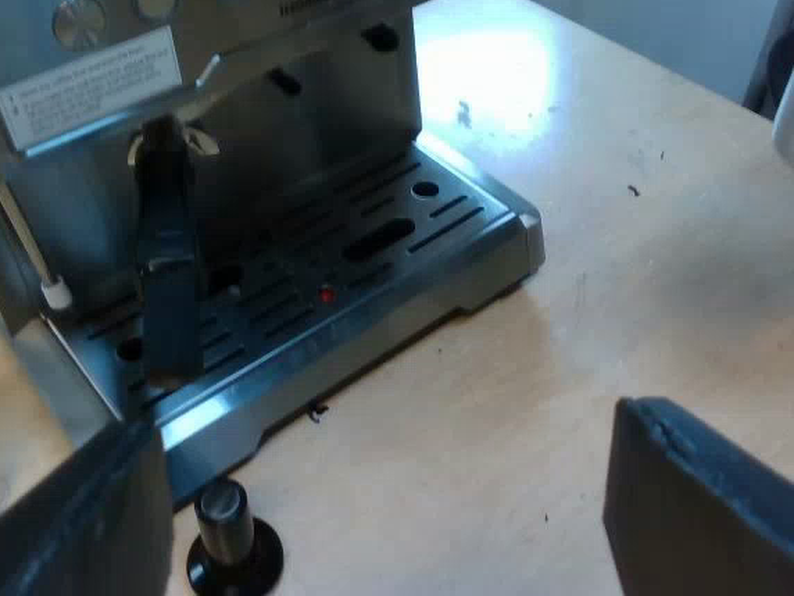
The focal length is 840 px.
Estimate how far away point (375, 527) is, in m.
0.459
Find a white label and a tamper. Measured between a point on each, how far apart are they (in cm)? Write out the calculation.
White label: at (86, 93), depth ≈ 31.1 cm
Tamper: at (232, 541), depth ≈ 40.0 cm
Difference in the image plane ≈ 19.6 cm
Depth difference = 40.0 - 31.1 = 8.9 cm
Straight-line distance = √(difference in the image plane² + depth difference²) = √(19.6² + 8.9²) = 21.5 cm
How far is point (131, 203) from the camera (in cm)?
48.3
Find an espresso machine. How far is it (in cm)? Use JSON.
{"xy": [254, 13], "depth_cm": 34.0}
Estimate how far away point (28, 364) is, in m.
0.478
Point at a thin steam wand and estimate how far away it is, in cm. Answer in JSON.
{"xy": [24, 229], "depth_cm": 43.2}
